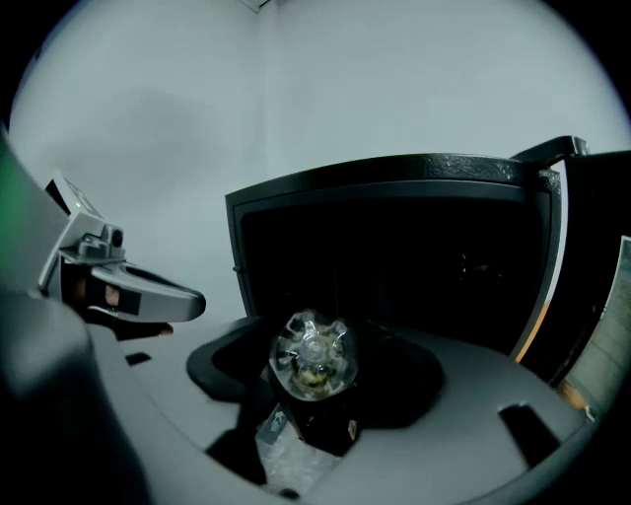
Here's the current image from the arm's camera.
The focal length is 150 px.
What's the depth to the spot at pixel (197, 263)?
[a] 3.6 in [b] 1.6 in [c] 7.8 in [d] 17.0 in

[d]

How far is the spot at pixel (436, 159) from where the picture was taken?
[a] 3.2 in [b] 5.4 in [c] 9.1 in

[a]

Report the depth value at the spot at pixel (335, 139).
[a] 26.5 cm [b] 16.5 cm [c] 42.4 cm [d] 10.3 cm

[c]

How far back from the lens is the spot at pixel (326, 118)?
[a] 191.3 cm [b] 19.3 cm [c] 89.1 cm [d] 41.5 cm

[d]

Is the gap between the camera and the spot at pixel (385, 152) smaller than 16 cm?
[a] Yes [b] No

[b]

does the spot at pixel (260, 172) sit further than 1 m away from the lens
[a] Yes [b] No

[b]

